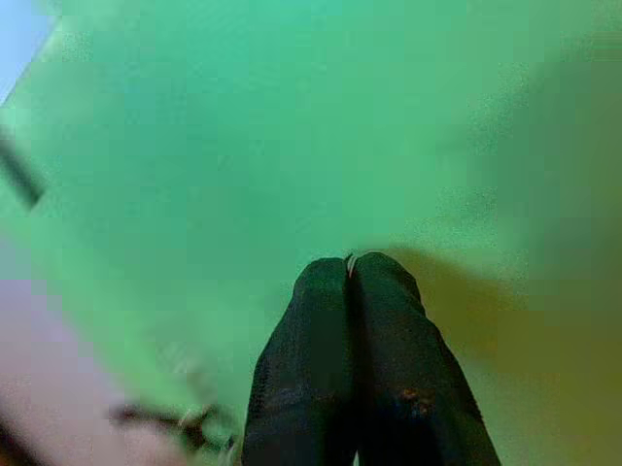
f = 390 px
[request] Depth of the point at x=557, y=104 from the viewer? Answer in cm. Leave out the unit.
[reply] 7.6
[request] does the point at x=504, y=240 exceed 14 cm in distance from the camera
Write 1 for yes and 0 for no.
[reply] 0
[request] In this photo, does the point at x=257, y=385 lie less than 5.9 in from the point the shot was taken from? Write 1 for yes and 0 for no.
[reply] 1
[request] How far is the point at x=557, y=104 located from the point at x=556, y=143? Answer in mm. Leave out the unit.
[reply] 8
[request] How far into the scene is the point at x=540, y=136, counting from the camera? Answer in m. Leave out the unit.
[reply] 0.080
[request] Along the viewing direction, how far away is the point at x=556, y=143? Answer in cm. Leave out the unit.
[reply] 7.9
